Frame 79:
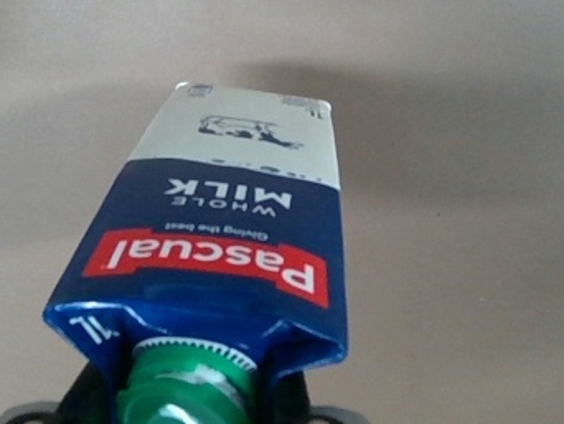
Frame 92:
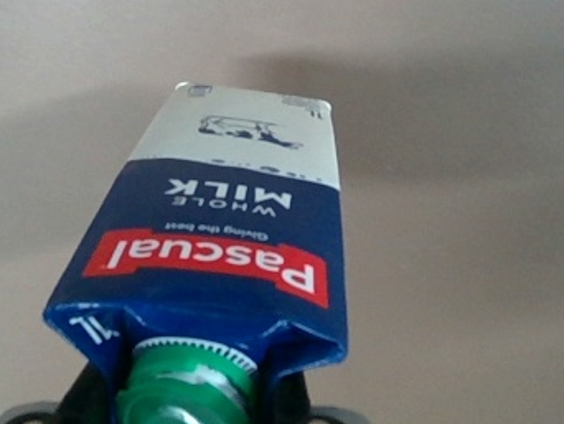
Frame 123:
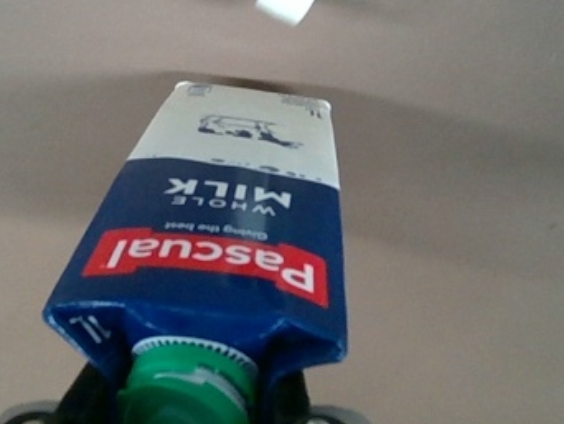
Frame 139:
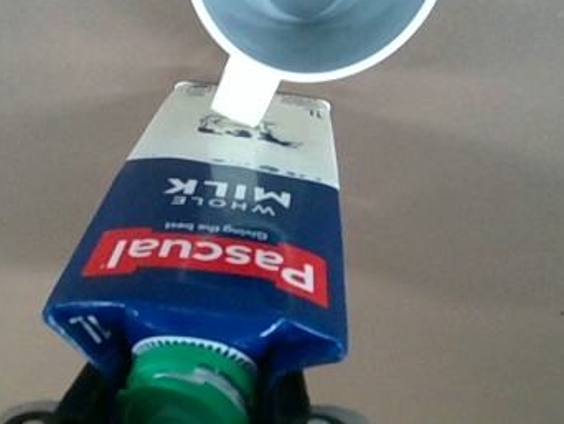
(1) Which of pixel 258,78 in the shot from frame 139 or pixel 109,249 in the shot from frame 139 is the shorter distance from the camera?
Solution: pixel 109,249 in the shot from frame 139
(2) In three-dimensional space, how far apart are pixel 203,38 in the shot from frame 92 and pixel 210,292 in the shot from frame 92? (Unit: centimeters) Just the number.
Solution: 27.2
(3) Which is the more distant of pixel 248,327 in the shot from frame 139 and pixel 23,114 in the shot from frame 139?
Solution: pixel 23,114 in the shot from frame 139
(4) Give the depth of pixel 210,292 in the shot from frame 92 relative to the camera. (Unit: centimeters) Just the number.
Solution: 14.4
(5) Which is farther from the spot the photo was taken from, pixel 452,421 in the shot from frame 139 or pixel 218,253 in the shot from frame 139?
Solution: pixel 452,421 in the shot from frame 139
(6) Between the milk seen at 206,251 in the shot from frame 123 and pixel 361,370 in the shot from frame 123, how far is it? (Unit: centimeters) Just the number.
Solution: 29.8
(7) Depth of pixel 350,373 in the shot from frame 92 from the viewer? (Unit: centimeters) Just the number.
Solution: 48.5
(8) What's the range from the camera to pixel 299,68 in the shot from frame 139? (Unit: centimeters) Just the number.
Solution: 20.9
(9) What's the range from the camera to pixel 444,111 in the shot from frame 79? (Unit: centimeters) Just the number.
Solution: 40.5
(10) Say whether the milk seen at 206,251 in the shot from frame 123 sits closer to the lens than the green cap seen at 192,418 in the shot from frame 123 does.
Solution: No
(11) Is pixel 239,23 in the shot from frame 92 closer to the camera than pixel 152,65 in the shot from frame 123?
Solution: No
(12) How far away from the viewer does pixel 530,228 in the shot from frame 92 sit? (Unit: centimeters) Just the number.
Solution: 44.5
